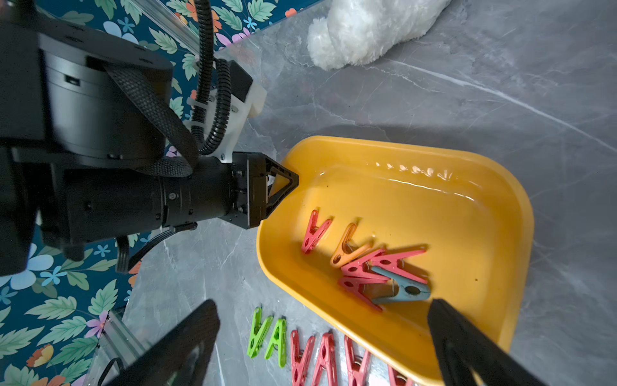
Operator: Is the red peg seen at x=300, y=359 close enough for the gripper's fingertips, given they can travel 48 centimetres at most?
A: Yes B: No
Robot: A
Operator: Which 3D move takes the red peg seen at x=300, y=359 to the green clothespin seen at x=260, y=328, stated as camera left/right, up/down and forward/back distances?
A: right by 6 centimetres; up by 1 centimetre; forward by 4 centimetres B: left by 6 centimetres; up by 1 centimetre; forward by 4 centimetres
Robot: B
